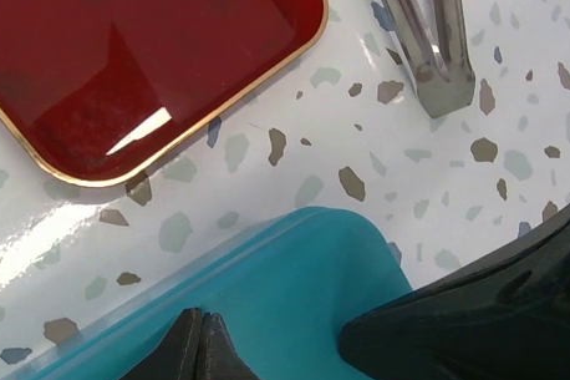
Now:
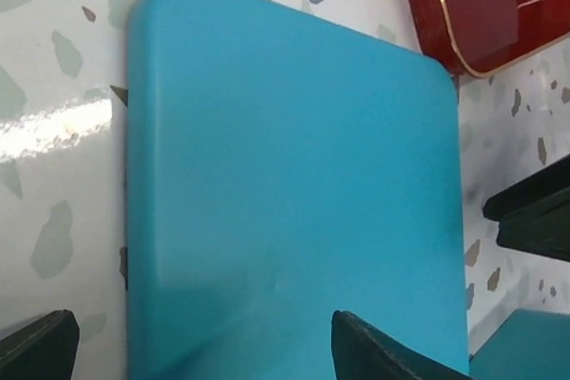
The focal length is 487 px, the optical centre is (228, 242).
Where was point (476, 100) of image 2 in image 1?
[187, 178]
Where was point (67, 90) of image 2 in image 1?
out of view
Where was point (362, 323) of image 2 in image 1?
on the gripper
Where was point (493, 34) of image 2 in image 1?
[195, 85]
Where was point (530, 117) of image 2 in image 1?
[314, 151]
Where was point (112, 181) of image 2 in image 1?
out of view
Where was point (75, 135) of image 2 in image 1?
out of view
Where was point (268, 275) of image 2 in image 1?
out of view
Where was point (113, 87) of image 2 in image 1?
out of view
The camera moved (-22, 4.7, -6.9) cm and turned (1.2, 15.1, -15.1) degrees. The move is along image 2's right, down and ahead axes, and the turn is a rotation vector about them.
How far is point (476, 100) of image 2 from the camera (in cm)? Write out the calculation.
Same point in image 1: (187, 178)
Lens distortion: small
Without the rotation = (187, 178) rotated by (-1.2, -15.1, 15.1) degrees = (72, 159)
Parallax in x = 72 − 476 = -404 px
Pixels from centre = 72 − 228 = -156 px
Depth = (focal length × move right − pixels from centre × move ahead) ÷ parallax = (487 × (-22) − (-156) × (-6.9)) ÷ (-404) = (-10714 − 1076.4) ÷ (-404) = -11790.4 ÷ (-404) = 29.2 cm
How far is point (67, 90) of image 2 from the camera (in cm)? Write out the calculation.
Same point in image 1: out of view, so can't triangulate
Estimated depth ≈ 15.2 cm
